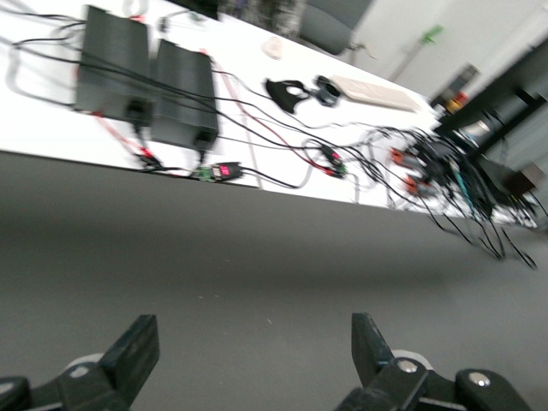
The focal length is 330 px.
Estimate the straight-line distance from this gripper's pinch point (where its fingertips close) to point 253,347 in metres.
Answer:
0.31

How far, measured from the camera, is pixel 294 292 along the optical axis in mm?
535

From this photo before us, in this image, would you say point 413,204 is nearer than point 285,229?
No

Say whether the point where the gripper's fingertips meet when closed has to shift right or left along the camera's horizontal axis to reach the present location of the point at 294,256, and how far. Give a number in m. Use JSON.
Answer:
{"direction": "right", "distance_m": 0.040}

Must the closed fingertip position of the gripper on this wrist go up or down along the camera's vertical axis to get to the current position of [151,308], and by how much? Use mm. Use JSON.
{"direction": "down", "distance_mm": 64}

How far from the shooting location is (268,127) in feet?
2.54

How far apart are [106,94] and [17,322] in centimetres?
35.7

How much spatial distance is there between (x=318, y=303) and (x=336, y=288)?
0.05 m

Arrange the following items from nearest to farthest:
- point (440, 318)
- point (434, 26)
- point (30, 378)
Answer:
1. point (30, 378)
2. point (440, 318)
3. point (434, 26)

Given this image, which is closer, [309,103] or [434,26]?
[309,103]

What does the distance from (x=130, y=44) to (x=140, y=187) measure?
300 mm

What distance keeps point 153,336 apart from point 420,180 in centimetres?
94.0

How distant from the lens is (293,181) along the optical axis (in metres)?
0.70

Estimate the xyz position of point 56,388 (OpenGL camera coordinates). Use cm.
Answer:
(-6.6, -5.4, -9.9)

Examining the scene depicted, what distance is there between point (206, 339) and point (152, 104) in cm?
38.7

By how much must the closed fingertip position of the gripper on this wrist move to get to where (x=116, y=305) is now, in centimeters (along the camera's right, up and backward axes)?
(-18.4, -5.5, -23.7)

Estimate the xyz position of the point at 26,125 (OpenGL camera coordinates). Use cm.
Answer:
(-37.2, 12.4, -48.9)

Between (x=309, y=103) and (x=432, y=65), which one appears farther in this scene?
(x=432, y=65)

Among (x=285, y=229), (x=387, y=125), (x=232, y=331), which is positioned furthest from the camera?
(x=387, y=125)

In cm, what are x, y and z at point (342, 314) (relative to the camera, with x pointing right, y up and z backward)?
(11.1, -17.7, -55.5)

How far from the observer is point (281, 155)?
736 mm

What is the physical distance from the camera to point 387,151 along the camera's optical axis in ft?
3.24

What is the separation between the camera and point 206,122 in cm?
59.2

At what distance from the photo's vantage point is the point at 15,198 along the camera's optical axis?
1.371 feet

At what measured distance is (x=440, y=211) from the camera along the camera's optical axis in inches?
36.28

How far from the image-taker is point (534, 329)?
2.642ft

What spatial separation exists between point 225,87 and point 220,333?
571 millimetres
